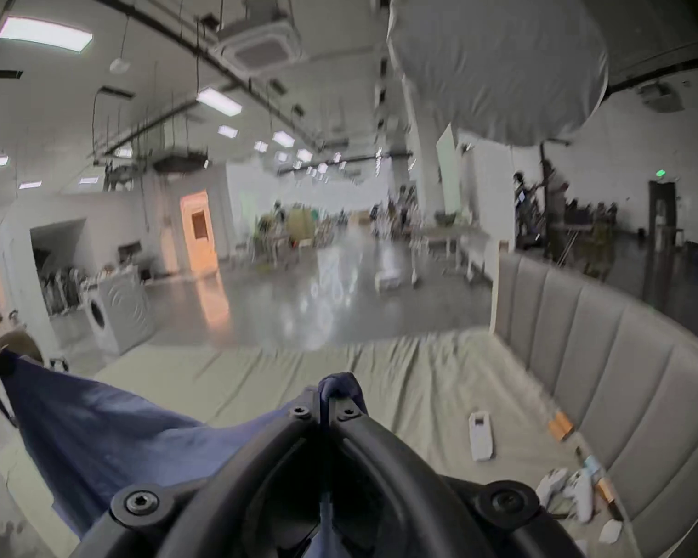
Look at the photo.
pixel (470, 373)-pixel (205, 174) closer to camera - pixel (470, 373)
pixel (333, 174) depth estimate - 756.2 centimeters
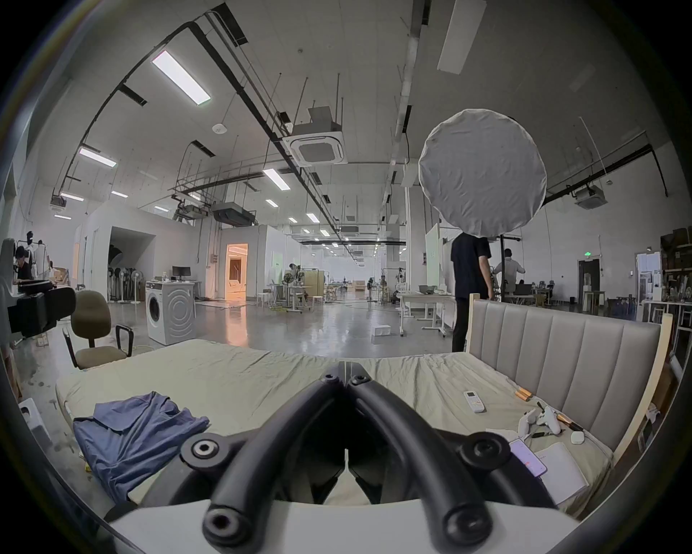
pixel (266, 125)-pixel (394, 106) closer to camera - pixel (266, 125)
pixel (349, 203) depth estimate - 880.4 centimeters
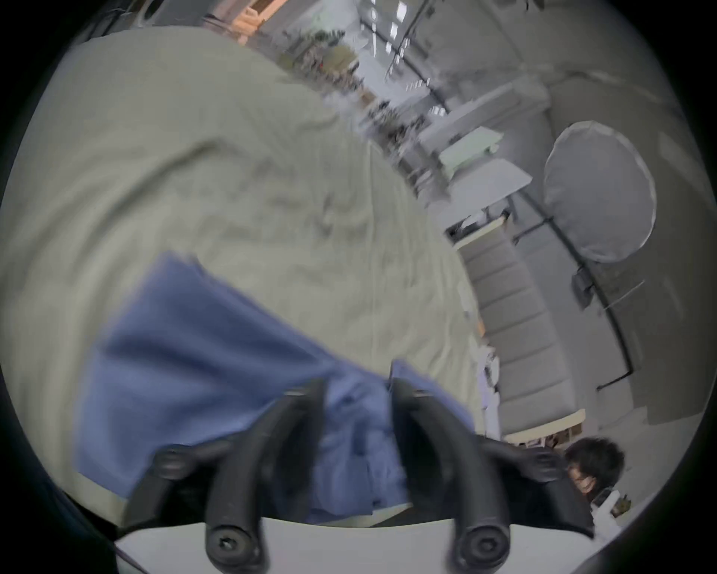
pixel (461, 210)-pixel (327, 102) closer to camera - pixel (327, 102)
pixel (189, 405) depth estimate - 8.8 centimeters
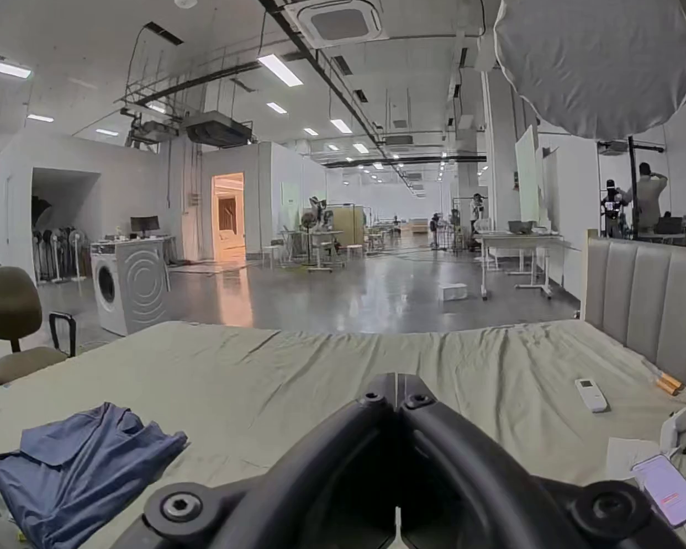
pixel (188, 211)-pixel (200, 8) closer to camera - pixel (200, 8)
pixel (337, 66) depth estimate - 698.6 centimeters
